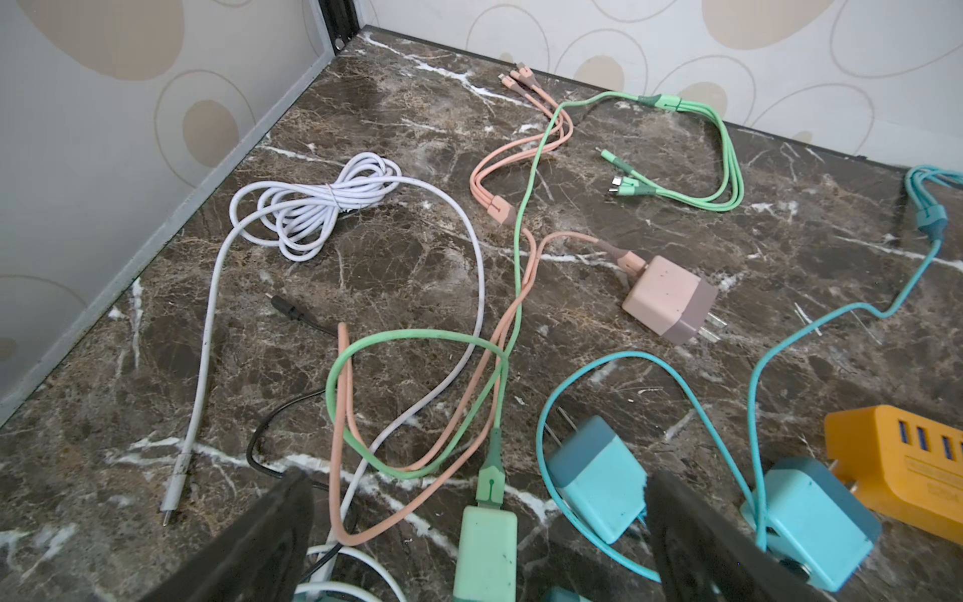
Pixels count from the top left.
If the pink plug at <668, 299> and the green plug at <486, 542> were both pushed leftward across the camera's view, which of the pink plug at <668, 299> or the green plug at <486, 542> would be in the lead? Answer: the green plug
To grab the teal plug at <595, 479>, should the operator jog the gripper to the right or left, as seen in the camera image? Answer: right
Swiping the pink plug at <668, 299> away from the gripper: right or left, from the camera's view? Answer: right
